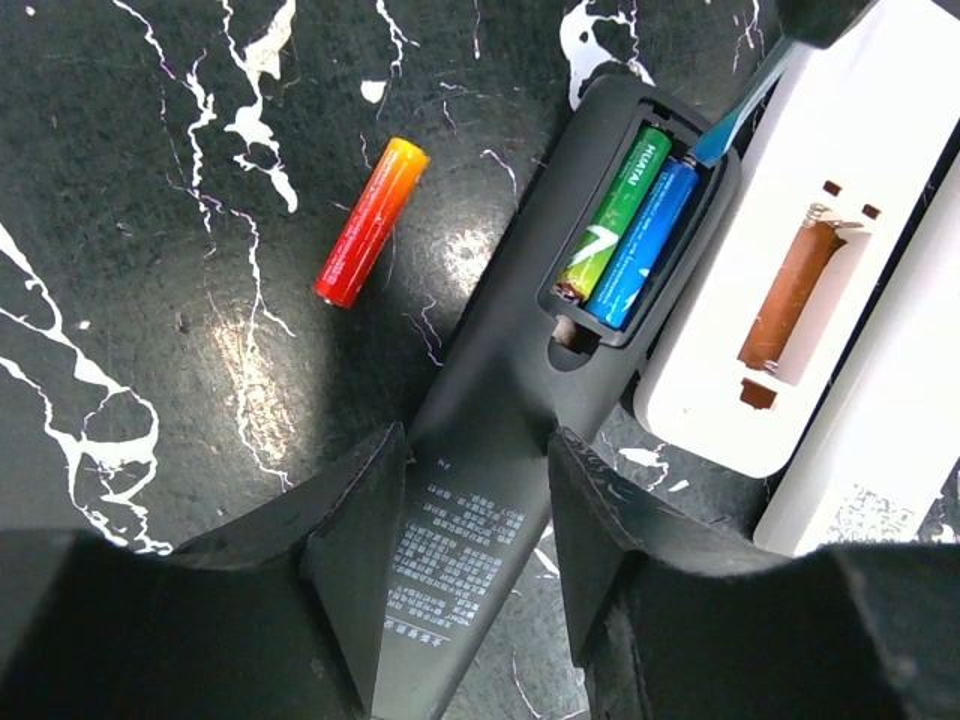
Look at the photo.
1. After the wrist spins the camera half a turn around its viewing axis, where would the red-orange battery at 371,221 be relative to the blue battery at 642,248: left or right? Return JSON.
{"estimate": "right"}
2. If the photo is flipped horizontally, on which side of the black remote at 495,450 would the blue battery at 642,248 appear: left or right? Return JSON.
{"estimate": "left"}
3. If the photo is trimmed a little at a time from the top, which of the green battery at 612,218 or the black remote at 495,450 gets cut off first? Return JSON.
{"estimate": "the green battery"}
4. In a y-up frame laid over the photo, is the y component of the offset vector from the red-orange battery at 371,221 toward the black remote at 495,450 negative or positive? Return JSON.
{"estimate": "negative"}
